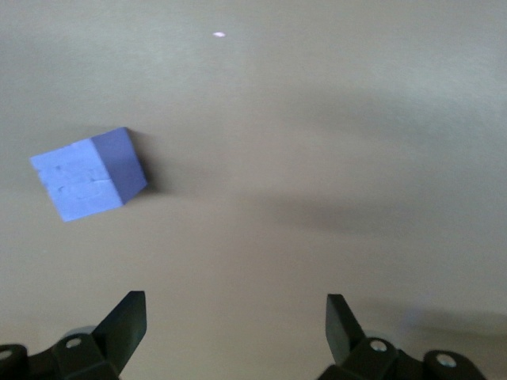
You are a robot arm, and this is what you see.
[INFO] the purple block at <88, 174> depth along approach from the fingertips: 9.5 centimeters.
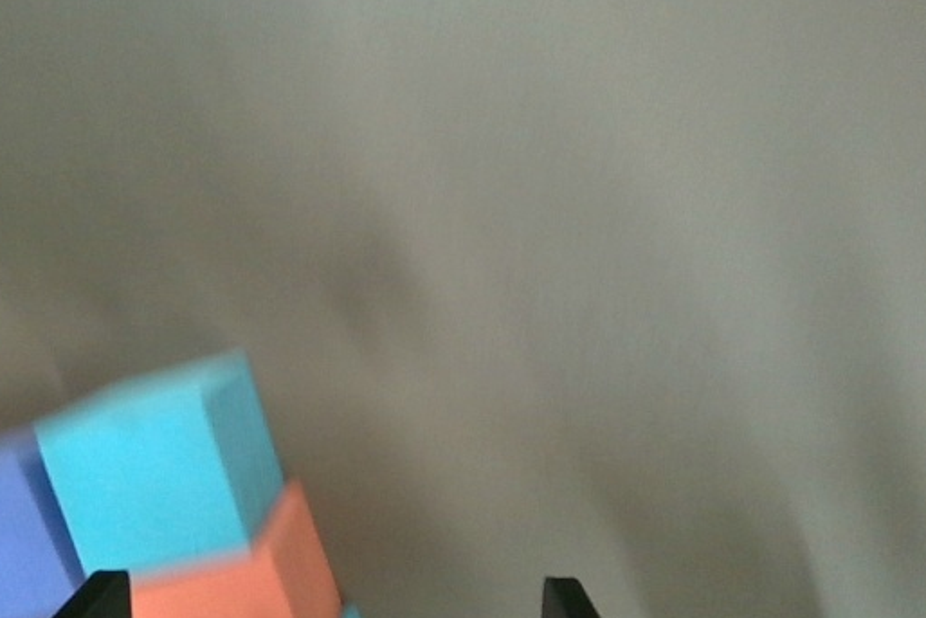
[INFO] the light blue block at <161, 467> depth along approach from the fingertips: 7.1 centimeters.
